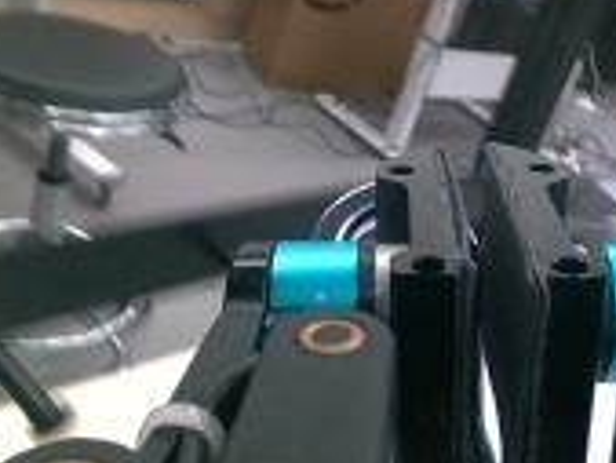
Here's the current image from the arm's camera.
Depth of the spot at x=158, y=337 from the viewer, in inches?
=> Approximately 54.7 in.
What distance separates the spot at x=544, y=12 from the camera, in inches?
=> Roughly 53.1 in from the viewpoint.
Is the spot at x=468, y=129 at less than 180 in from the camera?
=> yes
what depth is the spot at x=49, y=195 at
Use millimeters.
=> It's about 1182 mm away.
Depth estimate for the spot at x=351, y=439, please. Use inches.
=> Roughly 2.4 in from the viewpoint.
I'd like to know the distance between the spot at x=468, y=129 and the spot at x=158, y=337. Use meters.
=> 1.697 m
